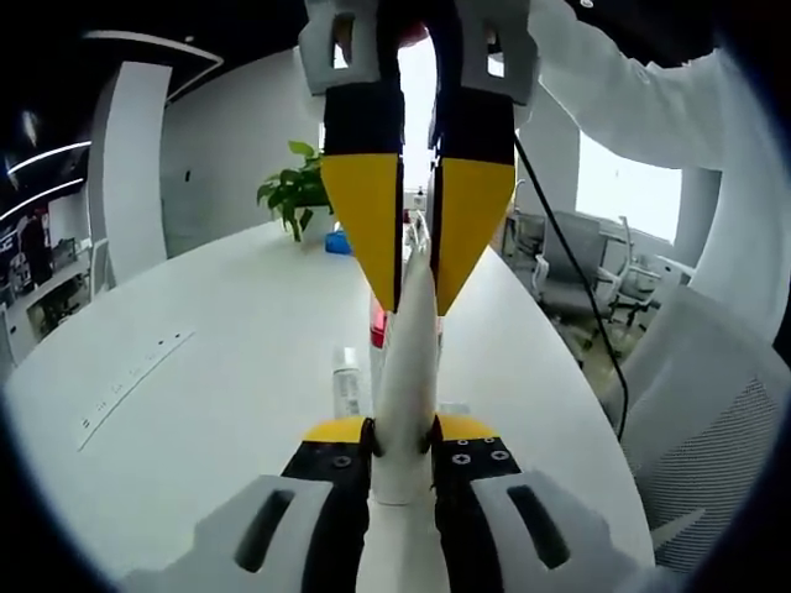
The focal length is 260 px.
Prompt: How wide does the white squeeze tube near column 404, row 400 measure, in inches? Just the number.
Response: 0.6

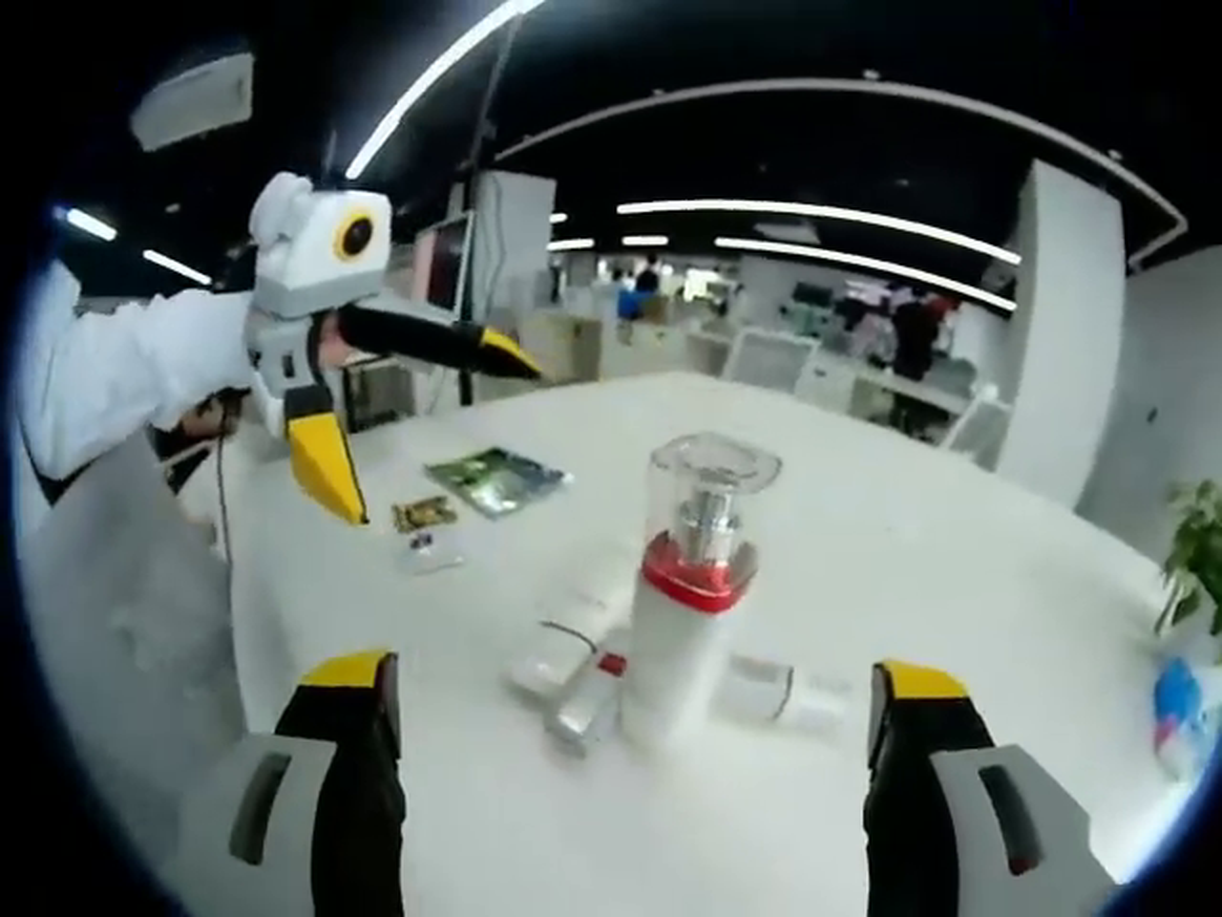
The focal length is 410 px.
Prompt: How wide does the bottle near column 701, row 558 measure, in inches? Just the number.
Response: 1.5

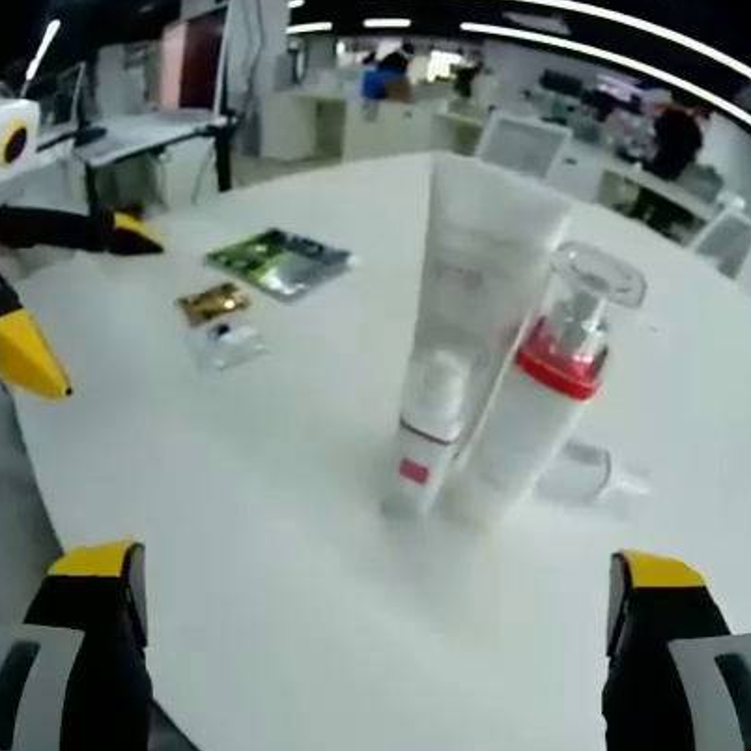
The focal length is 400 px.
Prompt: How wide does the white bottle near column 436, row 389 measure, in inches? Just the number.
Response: 1.0

